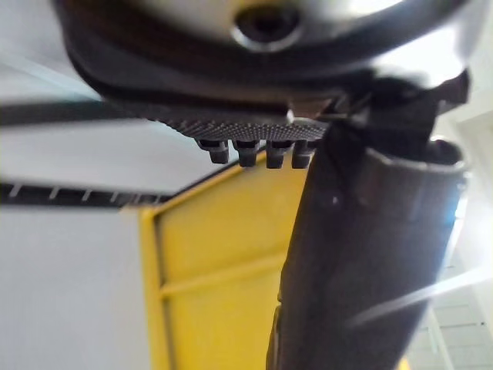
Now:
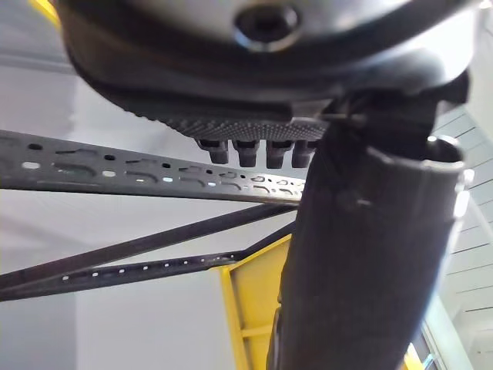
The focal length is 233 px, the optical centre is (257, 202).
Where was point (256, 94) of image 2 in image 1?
on the gripper
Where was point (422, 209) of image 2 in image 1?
on the gripper
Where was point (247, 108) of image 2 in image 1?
on the gripper
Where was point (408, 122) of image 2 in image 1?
on the gripper
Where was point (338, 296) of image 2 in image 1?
on the gripper
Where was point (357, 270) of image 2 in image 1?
on the gripper
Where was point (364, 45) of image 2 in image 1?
on the gripper
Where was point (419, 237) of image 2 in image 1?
on the gripper
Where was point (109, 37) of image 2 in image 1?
on the gripper
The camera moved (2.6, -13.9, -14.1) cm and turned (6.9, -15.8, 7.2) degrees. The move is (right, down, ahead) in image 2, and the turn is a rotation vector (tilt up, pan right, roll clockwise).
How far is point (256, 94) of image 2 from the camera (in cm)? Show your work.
In image 1: it moves with the camera, so can't triangulate
Estimated depth ~ 4.6 cm
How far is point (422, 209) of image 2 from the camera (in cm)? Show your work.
In image 1: it moves with the camera, so can't triangulate
Estimated depth ~ 4.5 cm
